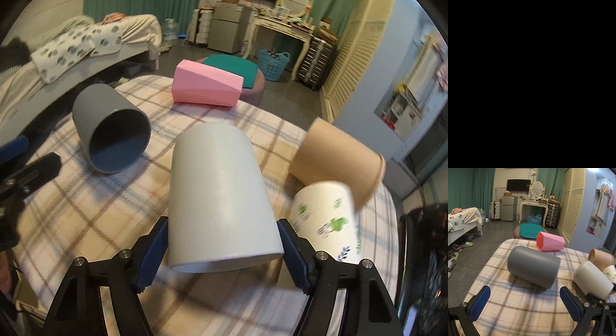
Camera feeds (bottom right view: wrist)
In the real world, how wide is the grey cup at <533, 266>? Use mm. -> 64 mm
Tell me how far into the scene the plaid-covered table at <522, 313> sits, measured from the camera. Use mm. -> 137 mm
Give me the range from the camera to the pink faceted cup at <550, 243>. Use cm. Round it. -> 26 cm
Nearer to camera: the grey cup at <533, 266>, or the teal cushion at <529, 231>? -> the grey cup
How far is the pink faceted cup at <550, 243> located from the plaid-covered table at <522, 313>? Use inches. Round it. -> 9 in
